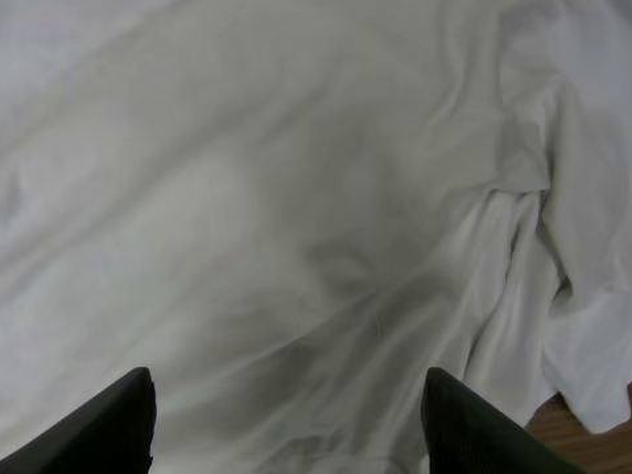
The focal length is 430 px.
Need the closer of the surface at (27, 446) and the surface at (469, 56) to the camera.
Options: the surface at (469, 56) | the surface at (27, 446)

the surface at (27, 446)

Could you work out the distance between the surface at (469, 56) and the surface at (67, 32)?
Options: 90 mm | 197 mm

197 mm

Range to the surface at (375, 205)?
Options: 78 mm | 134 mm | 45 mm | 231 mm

231 mm

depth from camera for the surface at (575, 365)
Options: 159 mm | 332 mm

332 mm

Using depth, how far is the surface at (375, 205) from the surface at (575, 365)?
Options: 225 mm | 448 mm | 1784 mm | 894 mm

225 mm

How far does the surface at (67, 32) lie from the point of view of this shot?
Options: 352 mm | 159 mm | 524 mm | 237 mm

159 mm

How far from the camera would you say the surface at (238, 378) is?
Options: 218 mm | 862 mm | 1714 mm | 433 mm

218 mm

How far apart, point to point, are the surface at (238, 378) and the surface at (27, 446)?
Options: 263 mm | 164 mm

164 mm

